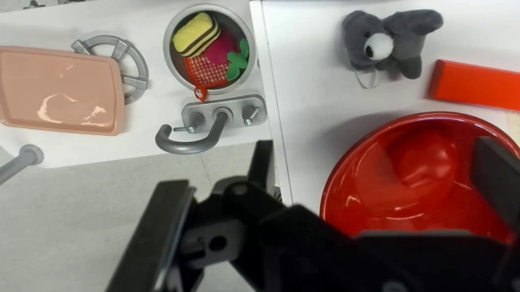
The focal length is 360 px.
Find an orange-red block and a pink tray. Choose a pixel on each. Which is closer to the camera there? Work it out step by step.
Orange-red block: at (493, 87), depth: about 27.9 cm
Pink tray: at (56, 88), depth: about 63.4 cm
Depths: 27.9 < 63.4
Closer to the camera: orange-red block
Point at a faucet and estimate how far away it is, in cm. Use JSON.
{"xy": [215, 129], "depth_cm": 60.0}
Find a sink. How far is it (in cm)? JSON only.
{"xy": [168, 47], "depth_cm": 64.0}
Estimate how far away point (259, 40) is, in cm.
27.2
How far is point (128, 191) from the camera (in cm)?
121.7
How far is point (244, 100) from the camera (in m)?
0.676
